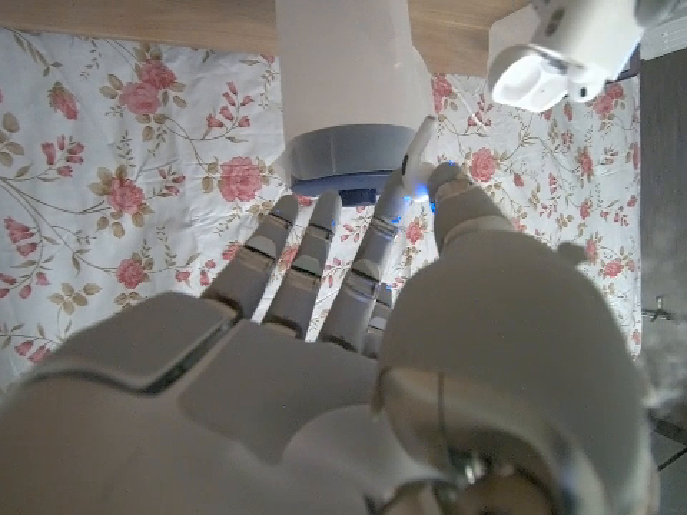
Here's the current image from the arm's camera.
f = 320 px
How far away does the spot at (513, 60) sit from the point where this was shot? (in cm)
13.0
Could you work out the distance between the spot at (385, 170) and the spot at (656, 349)? (in cm)
219.9
Am I right that the spot at (664, 37) is closer to the camera than the spot at (367, 255), or not?
No
Given the spot at (684, 439) and the spot at (385, 170), return the one farther from the camera.
spot at (684, 439)
the camera and the spot at (337, 89) less than 60cm apart?
Yes
How far away from the viewer does the spot at (656, 349) sit? (in cm)
163.1
Could you work out the distance between the spot at (684, 439) and the spot at (513, 60)? (in cm)
244.1
